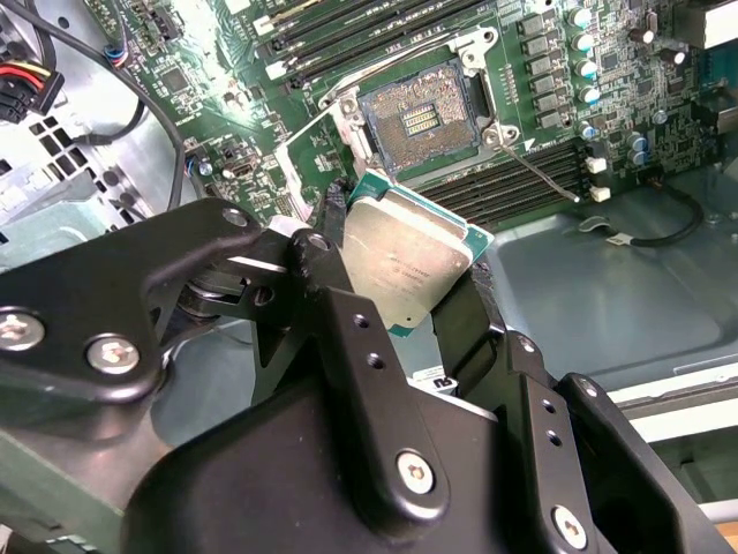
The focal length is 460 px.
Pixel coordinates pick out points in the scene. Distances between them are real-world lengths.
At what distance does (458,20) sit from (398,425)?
22.9cm

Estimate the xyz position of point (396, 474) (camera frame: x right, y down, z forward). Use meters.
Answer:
(0.004, 0.027, 0.062)

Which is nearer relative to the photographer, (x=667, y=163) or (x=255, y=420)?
(x=255, y=420)

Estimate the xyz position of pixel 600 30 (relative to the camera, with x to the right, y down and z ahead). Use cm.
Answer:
(12.2, -12.8, 23.6)

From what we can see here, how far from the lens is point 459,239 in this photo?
0.144 metres

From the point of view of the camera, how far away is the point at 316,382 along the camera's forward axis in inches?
3.16

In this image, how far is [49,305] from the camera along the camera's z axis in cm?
6.5

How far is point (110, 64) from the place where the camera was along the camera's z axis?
23.7 centimetres

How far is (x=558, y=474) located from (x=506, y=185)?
0.234 metres

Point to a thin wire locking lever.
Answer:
[542,176]

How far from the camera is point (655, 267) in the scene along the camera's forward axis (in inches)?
9.36

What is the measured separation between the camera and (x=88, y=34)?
0.249m

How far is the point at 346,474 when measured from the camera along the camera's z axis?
2.59 inches

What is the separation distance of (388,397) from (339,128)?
20.9 centimetres

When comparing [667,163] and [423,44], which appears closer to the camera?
[423,44]

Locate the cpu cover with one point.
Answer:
(290, 176)

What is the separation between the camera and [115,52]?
235 mm

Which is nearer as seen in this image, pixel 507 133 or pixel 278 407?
pixel 278 407

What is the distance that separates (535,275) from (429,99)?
11.8cm
